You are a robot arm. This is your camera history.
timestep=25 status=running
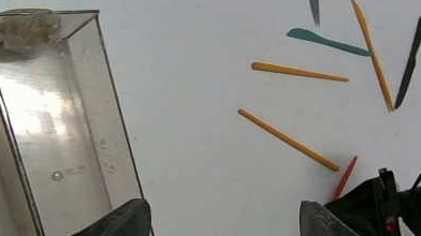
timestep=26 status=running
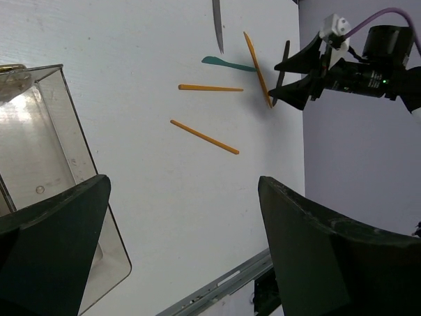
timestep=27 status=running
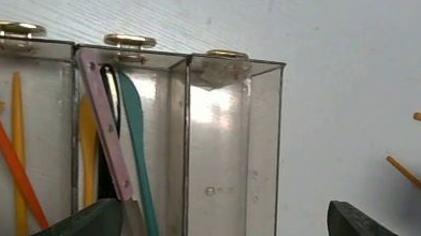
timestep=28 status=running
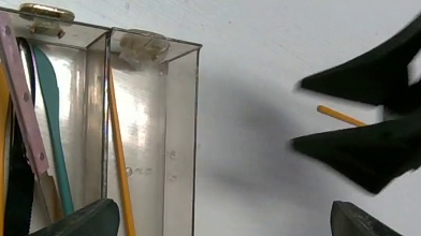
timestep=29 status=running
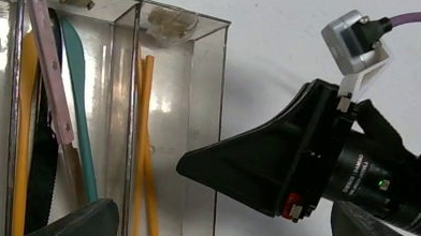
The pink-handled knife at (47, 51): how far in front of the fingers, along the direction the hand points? 15.9 cm
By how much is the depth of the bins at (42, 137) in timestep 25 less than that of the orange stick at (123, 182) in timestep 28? 5.2 cm
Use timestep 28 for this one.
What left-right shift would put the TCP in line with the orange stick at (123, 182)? left 10.1 cm
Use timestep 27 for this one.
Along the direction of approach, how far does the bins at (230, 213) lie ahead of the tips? 13.5 cm
